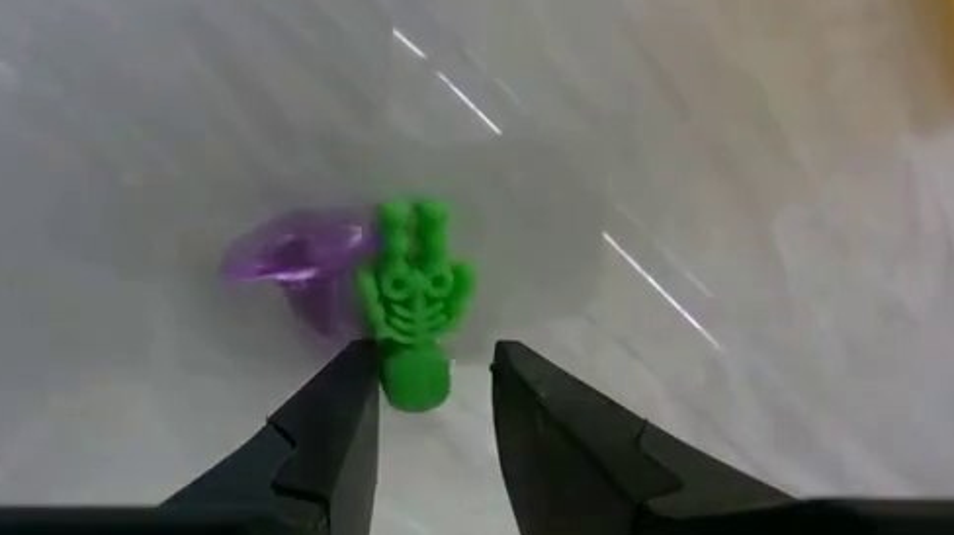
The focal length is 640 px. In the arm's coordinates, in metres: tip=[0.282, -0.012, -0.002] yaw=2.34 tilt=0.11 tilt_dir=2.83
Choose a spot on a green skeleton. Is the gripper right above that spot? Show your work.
Green skeleton: at (417, 286)
Where the gripper would land: (451, 374)
Gap right in the picture ≈ -0.007 m
Gap up in the picture ≈ 0.018 m
Picture right, in the arm's axes = (cos(yaw), sin(yaw)) = (cos(2.34), sin(2.34)) = (-0.696, 0.718)
Picture up, in the arm's axes = (-sin(yaw), cos(yaw)) = (-0.718, -0.696)
Move = gap right × picture right + gap up × picture up = -0.007 × (-0.696, 0.718) + 0.018 × (-0.718, -0.696) = (-0.008, -0.018) m
Target = tip + move = (0.282, -0.012) + (-0.008, -0.018) = (0.274, -0.030) m
Length of the move = √((-0.008)² + (-0.018)²) = 0.01970 m
Lined up (within 0.02 m)? 0.01970 < 0.02, so yes
